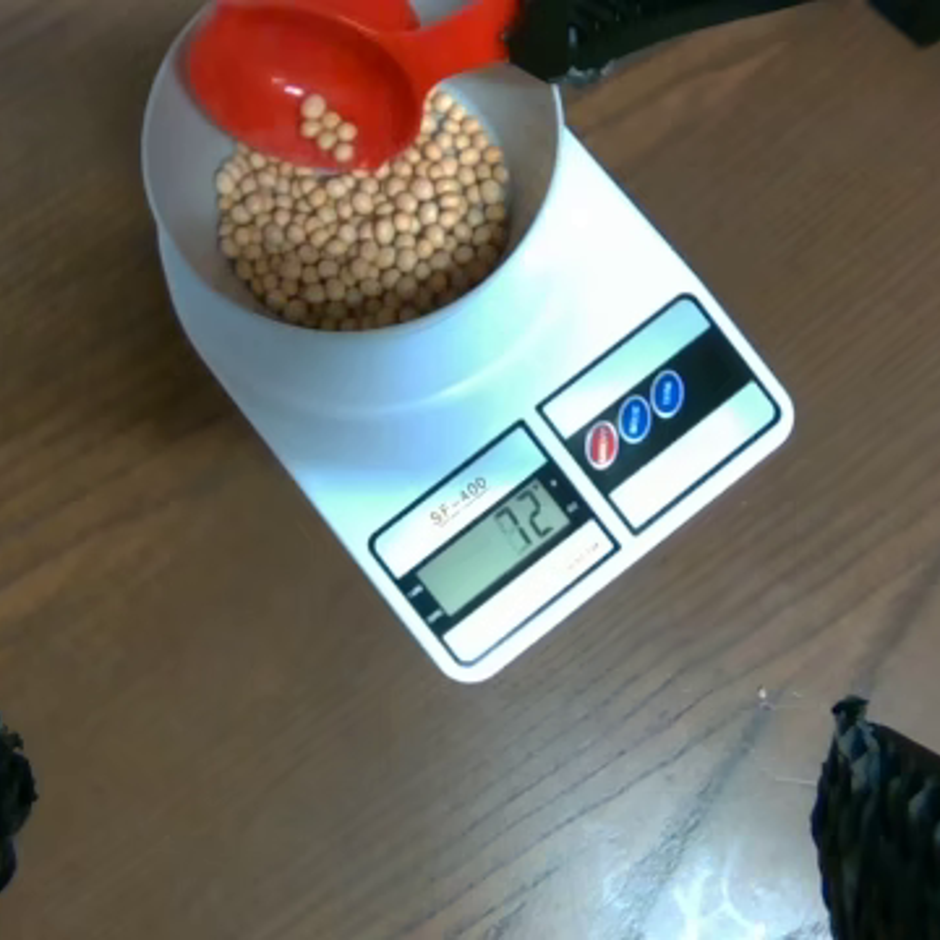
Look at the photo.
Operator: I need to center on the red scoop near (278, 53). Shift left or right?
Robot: Left.
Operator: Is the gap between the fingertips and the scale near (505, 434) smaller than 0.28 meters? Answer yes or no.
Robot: yes
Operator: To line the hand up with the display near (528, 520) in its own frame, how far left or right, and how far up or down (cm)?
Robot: In the end effector's frame, pointing the fingers straight at the display near (528, 520) calls for a shift of 3.4 centimeters right and 6.9 centimeters down.
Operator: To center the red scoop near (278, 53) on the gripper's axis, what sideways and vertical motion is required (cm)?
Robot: Move the gripper 4.0 centimeters left and 7.3 centimeters up.
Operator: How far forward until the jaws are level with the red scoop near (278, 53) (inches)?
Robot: Looks like 7.4 inches.
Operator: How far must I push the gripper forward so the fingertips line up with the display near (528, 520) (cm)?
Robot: Around 17.9 centimeters forward.
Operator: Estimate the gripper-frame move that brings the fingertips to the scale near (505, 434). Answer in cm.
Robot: Measured from the fingertips in the gripper's frame, the scale near (505, 434) lies 2.7 centimeters right, 4.3 centimeters down and 19.2 centimeters forward.
